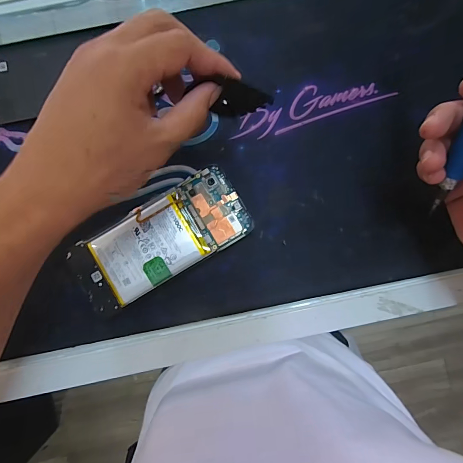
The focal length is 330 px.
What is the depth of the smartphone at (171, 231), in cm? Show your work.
Opposite edges: (80, 285), (238, 193)
Physical size parallel to the image plane ≈ 16.6 cm
Size in the image = √((238 − 80)² + (285 − 193)²) = 183 px
Distance from the camera = focal length × physical size ÷ size in the image = 330 × 16.6 ÷ 183 = 29.9 cm
